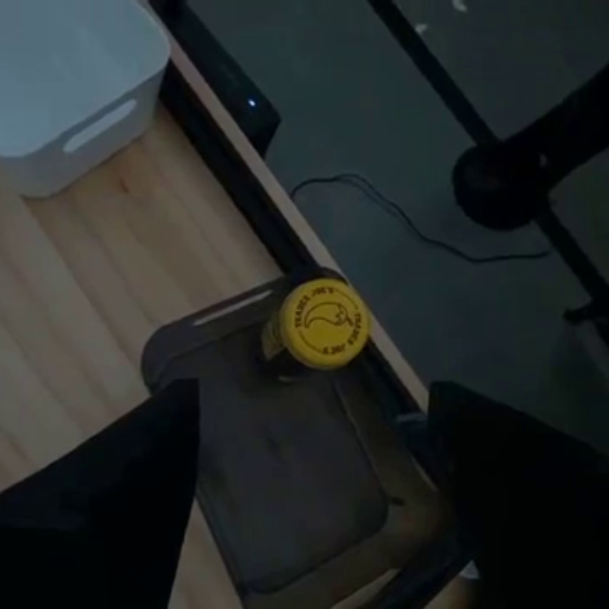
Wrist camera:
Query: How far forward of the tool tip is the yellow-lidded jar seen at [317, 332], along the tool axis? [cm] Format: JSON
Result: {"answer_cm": 18.0}
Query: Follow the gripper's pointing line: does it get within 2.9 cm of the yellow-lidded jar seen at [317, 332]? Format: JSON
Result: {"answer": false}
